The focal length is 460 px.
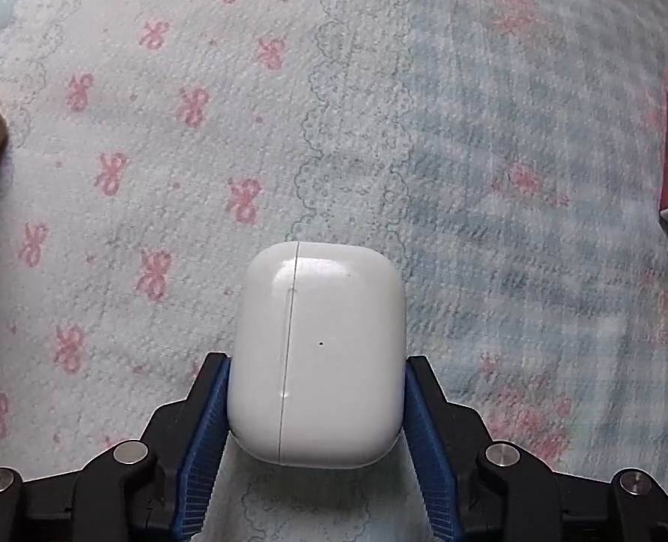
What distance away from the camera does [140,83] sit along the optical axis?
152mm

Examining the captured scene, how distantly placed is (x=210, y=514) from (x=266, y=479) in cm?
2.2

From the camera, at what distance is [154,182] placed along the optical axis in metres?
0.146

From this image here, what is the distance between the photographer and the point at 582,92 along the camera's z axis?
7.41 inches

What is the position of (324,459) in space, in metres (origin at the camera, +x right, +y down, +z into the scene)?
(-0.002, 0.044, 0.101)

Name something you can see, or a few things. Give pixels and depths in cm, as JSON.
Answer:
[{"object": "bedspread", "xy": [394, 54], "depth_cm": 17.3}]

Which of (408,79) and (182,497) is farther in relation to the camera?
(408,79)

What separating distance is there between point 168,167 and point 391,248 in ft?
0.264

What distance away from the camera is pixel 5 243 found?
0.134 m

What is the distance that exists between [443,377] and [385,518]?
0.165 ft

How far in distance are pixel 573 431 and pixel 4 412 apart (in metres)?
0.203

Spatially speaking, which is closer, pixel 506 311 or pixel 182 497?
pixel 182 497

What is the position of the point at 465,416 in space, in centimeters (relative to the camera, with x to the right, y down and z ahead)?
(2.8, 3.1, 9.4)

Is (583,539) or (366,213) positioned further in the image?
(366,213)

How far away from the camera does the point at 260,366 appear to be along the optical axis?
10.5cm

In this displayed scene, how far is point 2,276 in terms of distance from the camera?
131 millimetres

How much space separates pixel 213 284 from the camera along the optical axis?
142 millimetres

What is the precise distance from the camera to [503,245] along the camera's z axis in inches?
6.34
